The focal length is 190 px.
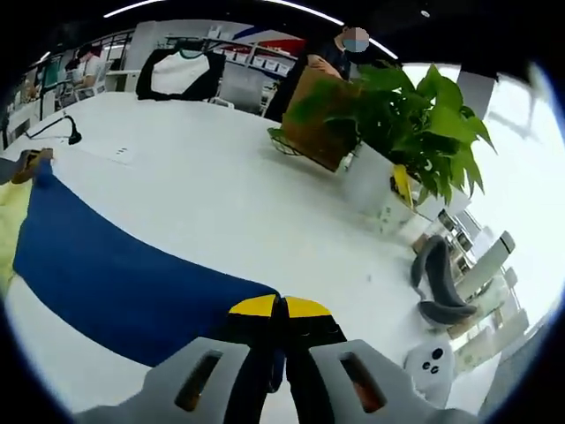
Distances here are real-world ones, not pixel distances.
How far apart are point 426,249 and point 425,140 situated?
19.1 centimetres

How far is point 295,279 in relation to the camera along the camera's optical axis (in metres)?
0.187

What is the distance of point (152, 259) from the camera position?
0.425 feet

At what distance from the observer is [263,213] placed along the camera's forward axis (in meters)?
0.251

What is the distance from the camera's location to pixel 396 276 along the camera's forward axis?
0.832 feet

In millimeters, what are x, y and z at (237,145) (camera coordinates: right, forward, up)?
(-100, 397, 149)

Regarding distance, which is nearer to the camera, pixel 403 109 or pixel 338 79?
pixel 403 109

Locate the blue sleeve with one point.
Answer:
(115, 278)

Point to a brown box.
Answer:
(319,122)

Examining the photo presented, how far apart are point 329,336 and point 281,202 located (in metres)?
0.233

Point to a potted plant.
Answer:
(397, 132)

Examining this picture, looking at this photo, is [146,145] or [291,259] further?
[146,145]

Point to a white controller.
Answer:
(428, 367)

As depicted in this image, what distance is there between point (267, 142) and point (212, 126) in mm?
157

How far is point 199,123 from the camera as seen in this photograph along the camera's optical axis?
1.428 feet

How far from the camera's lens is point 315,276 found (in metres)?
0.201

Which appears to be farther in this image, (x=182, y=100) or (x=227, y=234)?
(x=182, y=100)

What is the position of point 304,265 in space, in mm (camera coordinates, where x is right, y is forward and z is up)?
(27, 207, -63)

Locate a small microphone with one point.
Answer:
(75, 137)

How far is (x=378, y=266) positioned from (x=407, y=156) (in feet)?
0.650

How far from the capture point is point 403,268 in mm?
277

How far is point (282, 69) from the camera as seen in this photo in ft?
11.379
